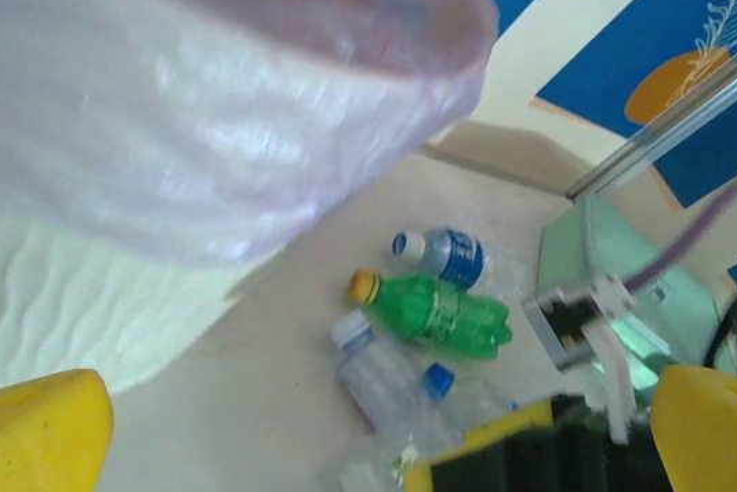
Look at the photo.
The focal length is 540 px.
- To back the gripper away from the green bottle at (439, 314) along the image's horizontal axis, should it move left or right?
= left
- To get the green bottle at (439, 314) to the bin at (192, 112), which way does it have to go in the frame: down or up?
= up
- Horizontally in the frame, is the hand to the right or left of the bin at (192, 112)?
= right
- Does sliding the green bottle at (439, 314) across to the bin at (192, 112) bring it closer to the camera or take it farther from the camera?
= closer
